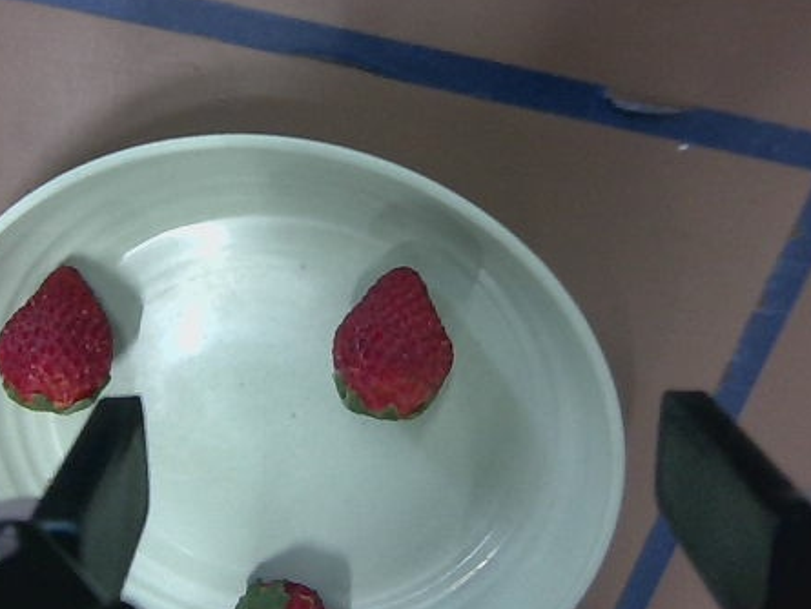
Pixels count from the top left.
- L/R offset from the gripper to the strawberry near 55,345: 86 millimeters to the left
- forward gap from the gripper tips along the gripper's axis to the strawberry near 55,345: 59 millimeters
